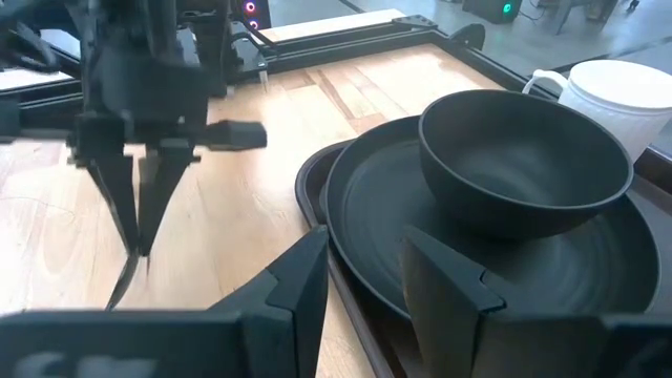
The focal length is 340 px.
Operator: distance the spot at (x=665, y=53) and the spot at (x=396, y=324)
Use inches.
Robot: About 136.5 in.
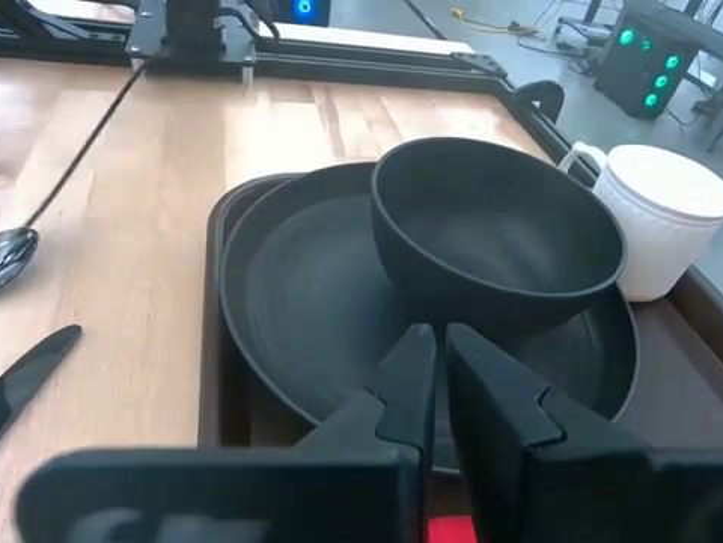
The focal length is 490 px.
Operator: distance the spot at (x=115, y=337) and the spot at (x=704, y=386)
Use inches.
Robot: About 14.3 in.
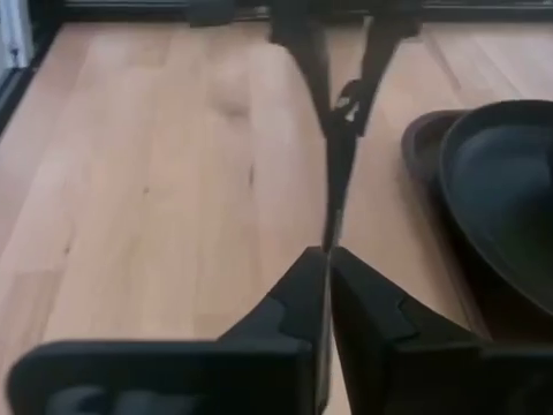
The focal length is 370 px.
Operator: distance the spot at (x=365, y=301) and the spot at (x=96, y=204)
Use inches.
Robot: About 11.5 in.
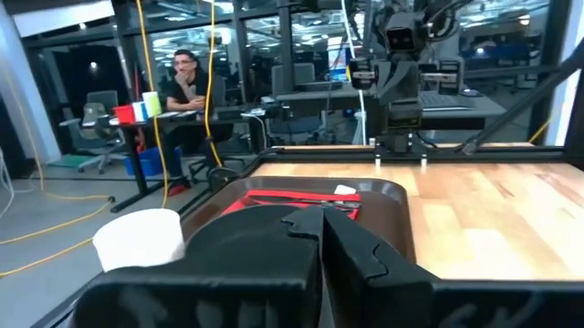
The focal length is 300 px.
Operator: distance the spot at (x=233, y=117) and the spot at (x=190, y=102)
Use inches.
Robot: About 36.0 in.
